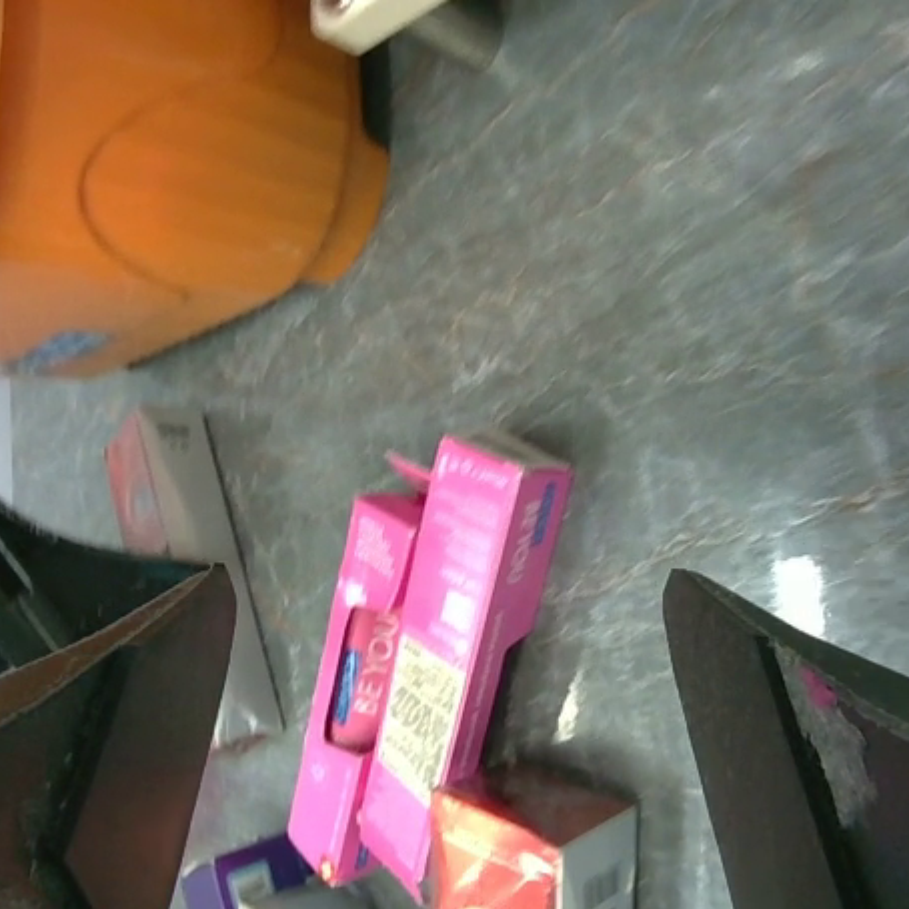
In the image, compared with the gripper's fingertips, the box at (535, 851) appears lower.
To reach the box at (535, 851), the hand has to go right.
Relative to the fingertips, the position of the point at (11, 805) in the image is lower.
